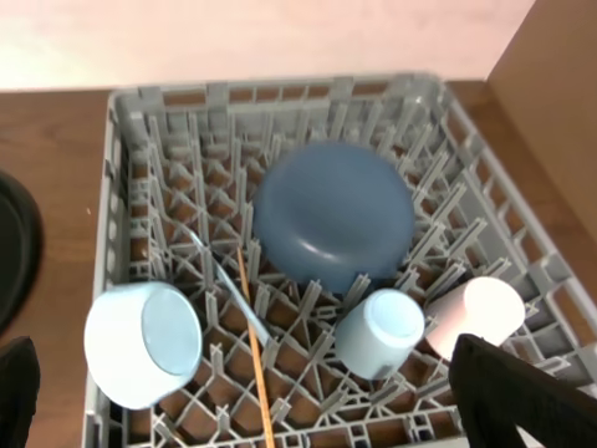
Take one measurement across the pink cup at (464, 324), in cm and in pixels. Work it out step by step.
True span ≈ 10.6 cm
Edge pixels: (429, 345), (518, 292)
Apparent span = √((518 - 429)² + (345 - 292)²) = 104 px
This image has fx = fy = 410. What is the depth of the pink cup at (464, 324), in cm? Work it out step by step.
Depth = focal length × true span / apparent span = 410 × 10.6 / 104 = 41.8 cm
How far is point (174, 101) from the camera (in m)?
0.580
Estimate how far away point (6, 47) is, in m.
0.632
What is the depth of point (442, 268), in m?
0.512
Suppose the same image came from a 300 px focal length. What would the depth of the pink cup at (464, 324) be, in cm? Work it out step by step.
Depth = focal length × true span / apparent span = 300 × 10.6 / 104 = 30.6 cm
